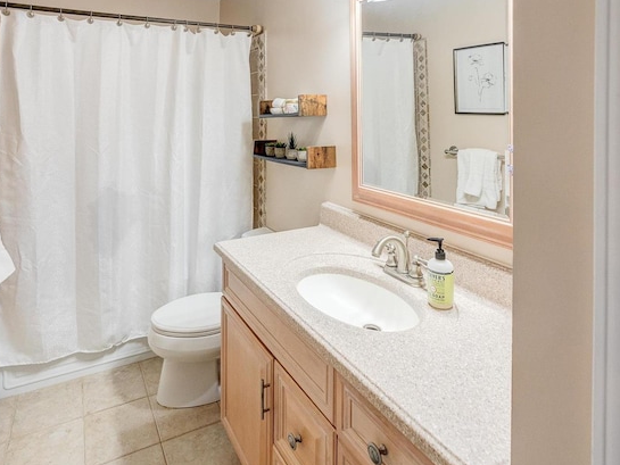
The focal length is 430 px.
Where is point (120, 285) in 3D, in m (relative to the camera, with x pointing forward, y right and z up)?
(2.36, -1.04, -0.29)

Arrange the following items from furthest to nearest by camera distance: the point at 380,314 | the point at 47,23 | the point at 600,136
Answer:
1. the point at 47,23
2. the point at 380,314
3. the point at 600,136

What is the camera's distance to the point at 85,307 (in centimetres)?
232

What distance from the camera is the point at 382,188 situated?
1626mm

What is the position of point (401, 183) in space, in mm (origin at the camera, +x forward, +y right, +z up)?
(1530, 325, 175)

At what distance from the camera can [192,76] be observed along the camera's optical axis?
7.72ft

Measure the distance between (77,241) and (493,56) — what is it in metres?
2.09

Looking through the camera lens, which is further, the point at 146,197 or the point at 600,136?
the point at 146,197

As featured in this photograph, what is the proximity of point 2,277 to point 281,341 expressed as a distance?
125cm

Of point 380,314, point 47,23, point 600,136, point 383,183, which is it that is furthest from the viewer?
point 47,23

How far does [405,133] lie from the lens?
1487 mm

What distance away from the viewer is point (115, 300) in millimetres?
2367

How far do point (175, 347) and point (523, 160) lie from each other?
180 cm

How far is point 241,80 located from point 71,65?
0.85 m

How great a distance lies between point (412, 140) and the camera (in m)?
1.46

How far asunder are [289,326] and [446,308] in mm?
405

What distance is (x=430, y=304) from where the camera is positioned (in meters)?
1.12

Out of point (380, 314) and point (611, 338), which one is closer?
point (611, 338)

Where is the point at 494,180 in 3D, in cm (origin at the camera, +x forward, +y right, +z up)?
(118, 51, 14)

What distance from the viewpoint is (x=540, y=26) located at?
40cm

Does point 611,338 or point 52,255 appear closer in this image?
point 611,338

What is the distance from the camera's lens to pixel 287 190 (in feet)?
7.68

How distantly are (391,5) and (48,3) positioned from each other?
217 centimetres
